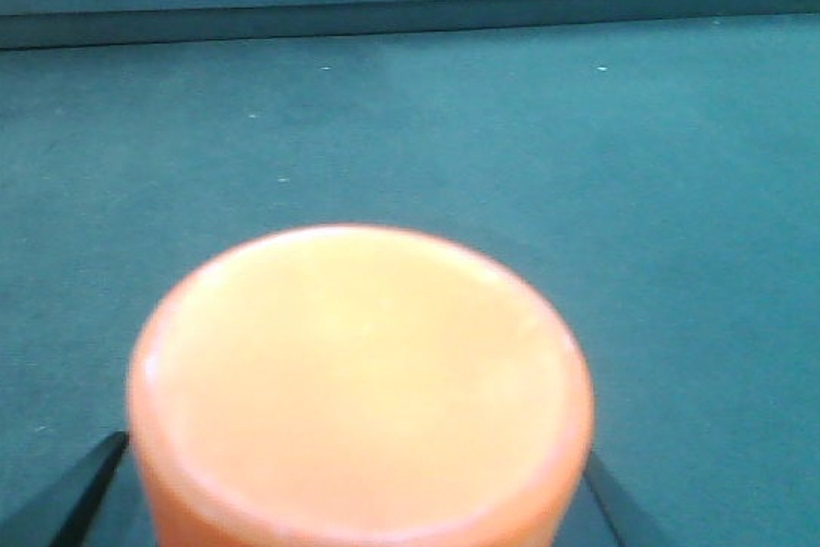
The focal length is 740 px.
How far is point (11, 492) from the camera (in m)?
0.44
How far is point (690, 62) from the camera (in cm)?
84.7
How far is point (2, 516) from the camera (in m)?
0.38
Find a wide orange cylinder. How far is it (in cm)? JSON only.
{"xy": [361, 403], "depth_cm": 8.0}
